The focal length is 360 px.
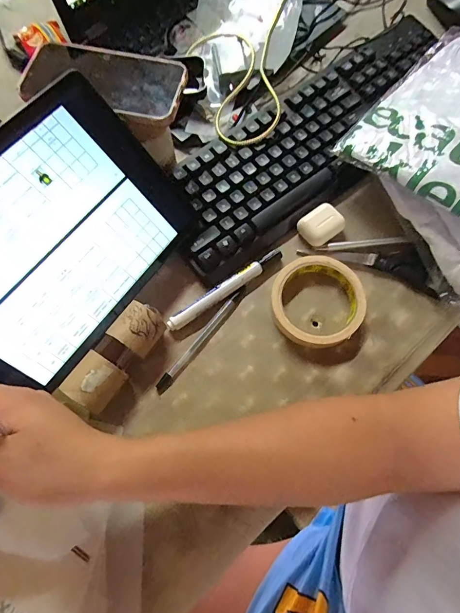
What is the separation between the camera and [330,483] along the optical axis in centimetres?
27.0

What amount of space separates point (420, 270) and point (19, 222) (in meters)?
0.382

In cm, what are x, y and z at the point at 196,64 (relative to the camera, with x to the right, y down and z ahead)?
(-4.0, -29.1, 43.6)

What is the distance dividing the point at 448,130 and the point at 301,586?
0.568 m

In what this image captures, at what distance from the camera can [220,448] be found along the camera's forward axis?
0.862ft

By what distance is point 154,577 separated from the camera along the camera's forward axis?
0.299 meters

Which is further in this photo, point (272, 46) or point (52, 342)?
point (272, 46)

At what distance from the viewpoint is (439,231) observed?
361 mm

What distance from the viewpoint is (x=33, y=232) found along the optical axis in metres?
0.297

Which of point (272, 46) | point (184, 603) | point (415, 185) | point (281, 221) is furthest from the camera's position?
point (272, 46)

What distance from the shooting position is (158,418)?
1.116 feet

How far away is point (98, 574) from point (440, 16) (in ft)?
2.569

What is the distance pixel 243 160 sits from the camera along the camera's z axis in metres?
0.411

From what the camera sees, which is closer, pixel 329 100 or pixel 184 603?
pixel 184 603

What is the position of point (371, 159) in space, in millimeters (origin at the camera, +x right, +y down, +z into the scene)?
(146, -151, 371)

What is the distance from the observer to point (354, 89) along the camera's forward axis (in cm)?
44.6

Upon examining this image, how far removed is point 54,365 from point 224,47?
1.412ft

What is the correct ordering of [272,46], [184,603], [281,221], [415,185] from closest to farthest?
[184,603] < [415,185] < [281,221] < [272,46]

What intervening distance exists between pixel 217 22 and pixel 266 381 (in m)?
0.482

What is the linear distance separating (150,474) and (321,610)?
37.0 centimetres

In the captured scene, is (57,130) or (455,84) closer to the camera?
(57,130)

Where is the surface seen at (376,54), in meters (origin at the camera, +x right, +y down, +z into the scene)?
(0.186, -0.319, 0.455)

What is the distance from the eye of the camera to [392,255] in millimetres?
389
